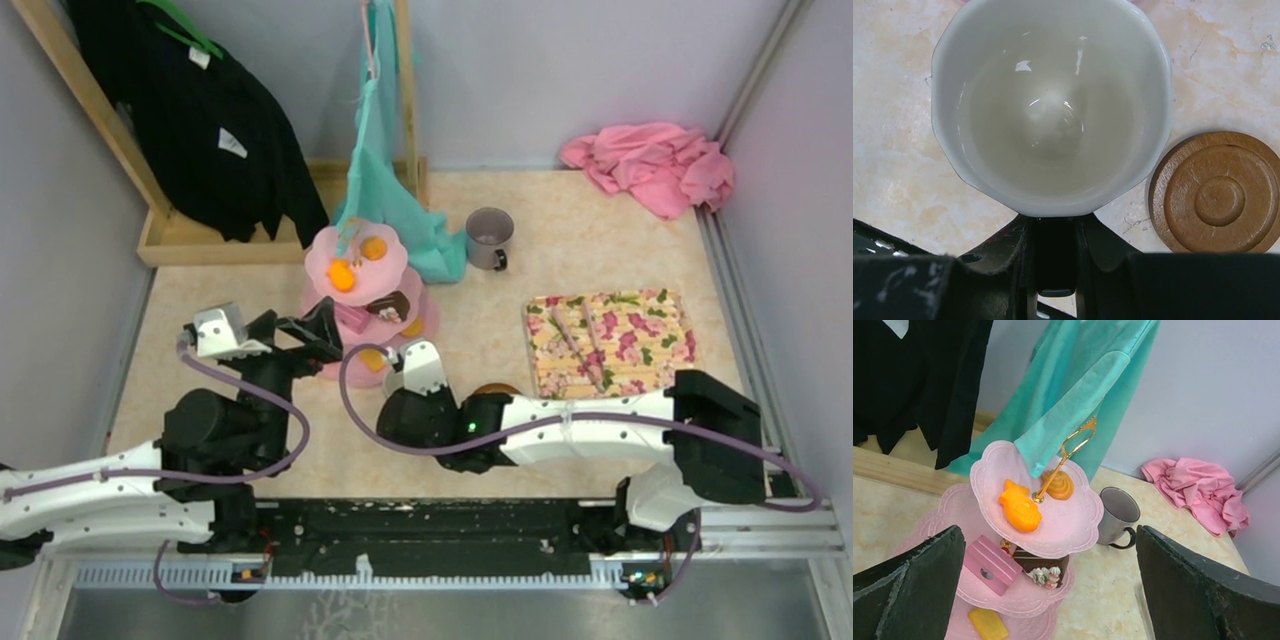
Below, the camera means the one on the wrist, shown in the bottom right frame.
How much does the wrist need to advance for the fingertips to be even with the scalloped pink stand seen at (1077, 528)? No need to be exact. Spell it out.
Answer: Eleven centimetres
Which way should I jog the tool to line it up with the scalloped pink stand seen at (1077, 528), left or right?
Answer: Right
